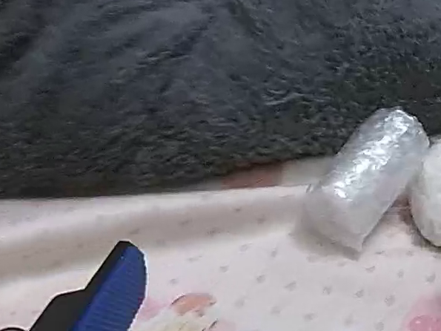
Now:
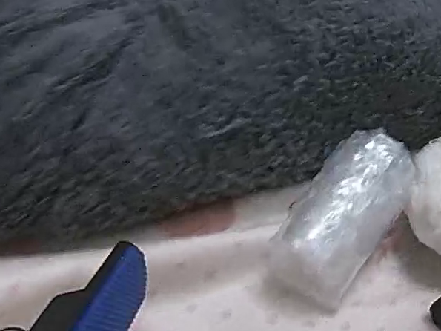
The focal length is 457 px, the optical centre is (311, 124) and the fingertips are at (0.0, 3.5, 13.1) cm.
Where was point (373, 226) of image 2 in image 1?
[390, 182]
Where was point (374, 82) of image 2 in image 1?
[402, 72]
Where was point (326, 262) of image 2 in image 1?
[351, 211]
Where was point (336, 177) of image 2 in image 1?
[360, 142]
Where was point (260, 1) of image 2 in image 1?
[312, 2]
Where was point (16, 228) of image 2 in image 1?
[102, 173]
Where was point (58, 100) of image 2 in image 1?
[148, 69]
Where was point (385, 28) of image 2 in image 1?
[412, 29]
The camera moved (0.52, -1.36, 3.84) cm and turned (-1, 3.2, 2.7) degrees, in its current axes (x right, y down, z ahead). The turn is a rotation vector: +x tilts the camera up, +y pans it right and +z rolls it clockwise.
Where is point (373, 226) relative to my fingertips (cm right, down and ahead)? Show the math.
In image 1: (390, 182)
Lens distortion: small
With the camera's turn undone = (390, 182) rotated by (1, -3.2, -2.7) degrees = (366, 170)
Parallax in y = 170 - 226 = -56 px
Pixels from centre = 170 - 124 = 46 px
Depth = (focal length * move down - pixels from centre * move ahead) / parallax = (457 * (-1.36) - 46 * 3.84) / (-56) = (-621.52 - 176.64) / (-56) = -798.16 / (-56) = 14.3 cm
Right of the camera = (x - centre x) * depth / focal length = (373 - 311) * 14.3 / 457 = 1.9 cm
Down from the camera = (y - centre y) * depth / focal length = (226 - 124) * 14.3 / 457 = 3.2 cm
From the fingertips = (right, down, depth) - fingertips = (1.9, 3.2, 14.3) - (0.0, 3.5, 13.1) = (1.9, -0.3, 1.2) cm
Between the fingers? maybe
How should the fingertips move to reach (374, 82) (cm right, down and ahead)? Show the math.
In image 1: (402, 72)
Lens distortion: small
With the camera's turn undone = (402, 72) rotated by (1, -3.2, -2.7) degrees = (373, 61)
Parallax in y = 61 - 82 = -21 px
Pixels from centre = 61 - 124 = -63 px
Depth = (focal length * move down - pixels from centre * move ahead) / parallax = (457 * (-1.36) - (-63) * 3.84) / (-21) = (-621.52 - (-241.92)) / (-21) = -379.6 / (-21) = 18.1 cm
Right of the camera = (x - centre x) * depth / focal length = (374 - 311) * 18.1 / 457 = 2.5 cm
Down from the camera = (y - centre y) * depth / focal length = (82 - 124) * 18.1 / 457 = -1.7 cm
From the fingertips = (right, down, depth) - fingertips = (2.5, -1.7, 18.1) - (0.0, 3.5, 13.1) = (2.5, -5.2, 5.0) cm
Between the fingers? no
